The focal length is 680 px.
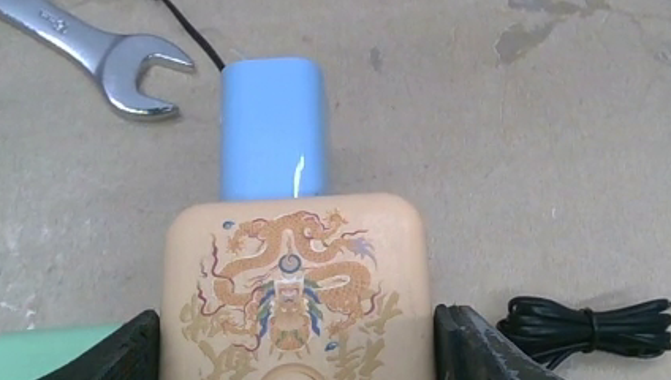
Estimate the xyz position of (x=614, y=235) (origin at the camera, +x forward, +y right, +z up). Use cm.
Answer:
(26.0, 10.8, -1.8)

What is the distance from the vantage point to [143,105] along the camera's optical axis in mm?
242

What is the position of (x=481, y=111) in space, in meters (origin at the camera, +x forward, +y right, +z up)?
(0.271, 0.058, 0.031)

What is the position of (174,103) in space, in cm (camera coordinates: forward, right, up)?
(25.0, -5.8, 3.1)

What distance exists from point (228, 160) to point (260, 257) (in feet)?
0.114

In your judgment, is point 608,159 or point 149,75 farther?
point 608,159

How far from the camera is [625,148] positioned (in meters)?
0.276

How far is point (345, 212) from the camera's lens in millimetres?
140

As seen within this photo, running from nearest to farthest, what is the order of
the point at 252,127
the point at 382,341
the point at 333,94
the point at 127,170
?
the point at 382,341, the point at 252,127, the point at 127,170, the point at 333,94

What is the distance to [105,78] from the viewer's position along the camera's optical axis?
0.796 ft

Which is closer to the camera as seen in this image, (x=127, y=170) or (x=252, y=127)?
(x=252, y=127)

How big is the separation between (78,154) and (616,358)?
0.204m

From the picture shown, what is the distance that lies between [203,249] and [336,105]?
0.131 m

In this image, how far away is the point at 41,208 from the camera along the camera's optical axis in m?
0.228

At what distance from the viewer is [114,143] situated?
0.241 metres

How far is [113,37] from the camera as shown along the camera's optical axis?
25.0cm

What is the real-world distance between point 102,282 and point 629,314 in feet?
0.600

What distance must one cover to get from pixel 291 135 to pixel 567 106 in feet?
0.516

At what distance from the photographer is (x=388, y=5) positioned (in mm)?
281

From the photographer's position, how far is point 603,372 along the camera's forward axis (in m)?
0.240

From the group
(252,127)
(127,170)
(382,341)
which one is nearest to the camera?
(382,341)

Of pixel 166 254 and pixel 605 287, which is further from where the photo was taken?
pixel 605 287
